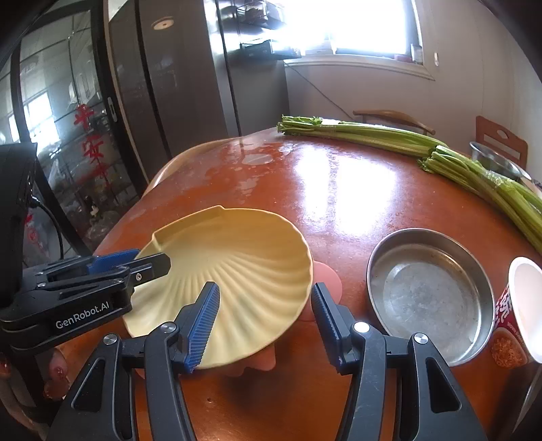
Is it the spot at pixel (436, 155) or the spot at pixel (418, 108) that's farther from the camera?

the spot at pixel (418, 108)

Which is the more faraway one, the spot at pixel (299, 164) or the spot at pixel (154, 173)?

the spot at pixel (154, 173)

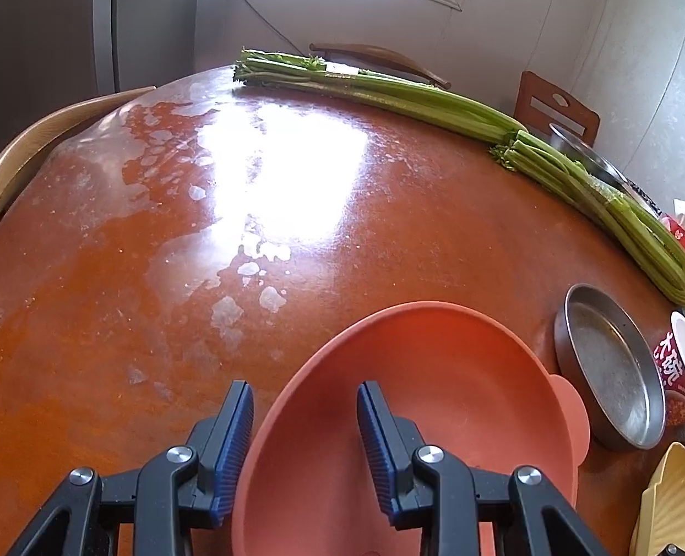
Is it the spot at pixel (336, 291) or the spot at pixel (179, 483) that's farther from the camera?

the spot at pixel (336, 291)

Which is the more faraway one, the spot at pixel (201, 271) or the spot at pixel (276, 72)?

the spot at pixel (276, 72)

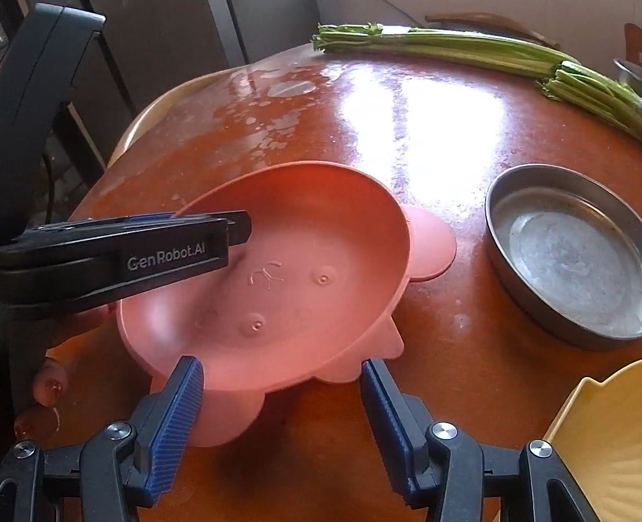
Is it the spot at pixel (24, 136) or the spot at pixel (472, 431) that's farther from the camera?

the spot at pixel (472, 431)

Which is the more faraway one, the spot at pixel (476, 124) or the spot at pixel (241, 445)?

the spot at pixel (476, 124)

